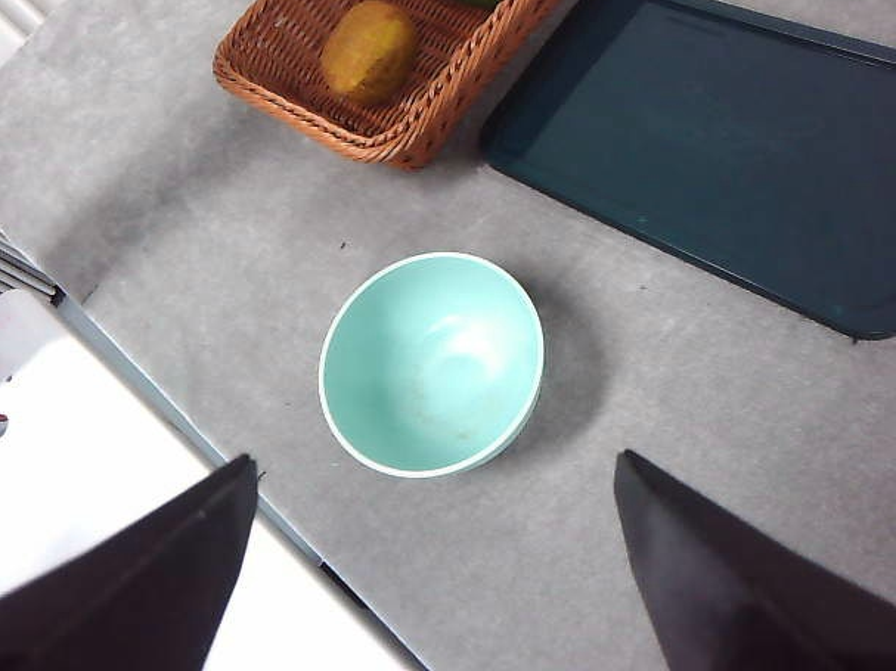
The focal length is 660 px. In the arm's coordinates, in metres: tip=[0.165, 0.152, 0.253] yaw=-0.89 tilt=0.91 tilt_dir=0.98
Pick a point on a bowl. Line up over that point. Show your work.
Bowl: at (433, 362)
Spot straight below the gripper: (609, 595)
Error right in the picture ≈ -0.084 m
Error up in the picture ≈ 0.128 m
Picture right, in the arm's axes = (cos(yaw), sin(yaw)) = (cos(-0.89), sin(-0.89)) = (0.629, -0.777)
Picture up, in the arm's axes = (-sin(yaw), cos(yaw)) = (0.777, 0.629)
Move = error right · picture right + error up · picture up = -0.084 · (0.629, -0.777) + 0.128 · (0.777, 0.629) = (0.047, 0.146) m
Target = tip + move = (0.165, 0.152) + (0.047, 0.146) = (0.212, 0.298) m
Length of the move = √(0.047² + 0.146²) = 0.153 m
Lined up already (within 0.02 m)? 0.153 ≥ 0.02, so no
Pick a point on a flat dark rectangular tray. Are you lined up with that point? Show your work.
Flat dark rectangular tray: at (719, 154)
Spot straight below the gripper: (609, 595)
Error right in the picture ≈ 0.090 m
Error up in the picture ≈ 0.231 m
Picture right, in the arm's axes = (cos(yaw), sin(yaw)) = (cos(-0.89), sin(-0.89)) = (0.629, -0.777)
Picture up, in the arm's axes = (-sin(yaw), cos(yaw)) = (0.777, 0.629)
Move = error right · picture right + error up · picture up = 0.090 · (0.629, -0.777) + 0.231 · (0.777, 0.629) = (0.236, 0.075) m
Target = tip + move = (0.165, 0.152) + (0.236, 0.075) = (0.401, 0.227) m
Length of the move = √(0.236² + 0.075²) = 0.248 m
Lined up (within 0.02 m)? 0.248 ≥ 0.02, so no
